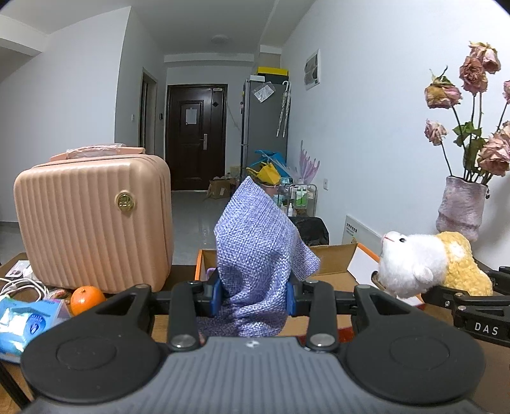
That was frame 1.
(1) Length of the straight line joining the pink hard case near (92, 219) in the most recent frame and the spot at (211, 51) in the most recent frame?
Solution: 445 cm
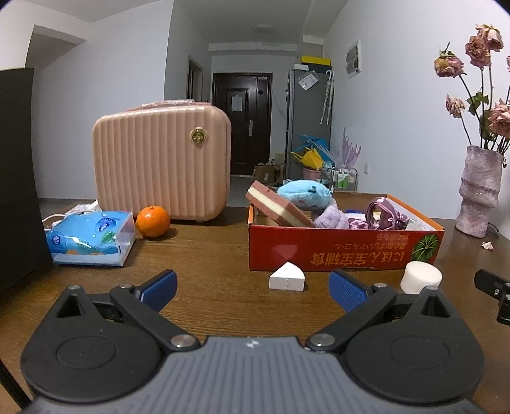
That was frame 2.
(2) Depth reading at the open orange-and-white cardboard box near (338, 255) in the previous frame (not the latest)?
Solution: 48 cm
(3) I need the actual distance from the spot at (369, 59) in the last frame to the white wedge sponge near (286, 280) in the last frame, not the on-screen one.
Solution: 202 cm
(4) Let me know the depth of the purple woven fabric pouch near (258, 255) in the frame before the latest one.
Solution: 12 cm
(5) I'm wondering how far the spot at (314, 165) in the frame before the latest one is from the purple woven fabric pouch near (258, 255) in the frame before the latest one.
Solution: 205 cm
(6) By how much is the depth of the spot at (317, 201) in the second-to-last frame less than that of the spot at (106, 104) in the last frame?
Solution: 33 cm
